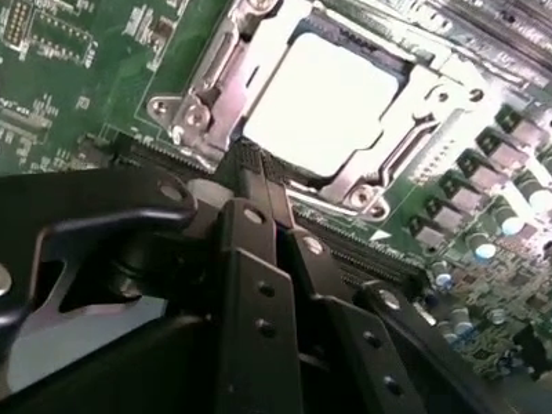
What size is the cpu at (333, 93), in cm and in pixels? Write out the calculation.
Physical span ≈ 4.3 cm
Opposite edges: (291, 163), (357, 54)
Span in pixels = √((357 − 291)² + (163 − 54)²) = 127 px
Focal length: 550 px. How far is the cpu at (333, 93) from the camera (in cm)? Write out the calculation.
Depth = focal length × physical span / span in pixels = 550 × 4.3 / 127 = 18.6 cm
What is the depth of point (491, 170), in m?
0.20
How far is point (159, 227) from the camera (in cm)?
10.9
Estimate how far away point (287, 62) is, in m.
0.18
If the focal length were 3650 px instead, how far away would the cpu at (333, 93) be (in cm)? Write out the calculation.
Depth = focal length × physical span / span in pixels = 3650 × 4.3 / 127 = 123.6 cm
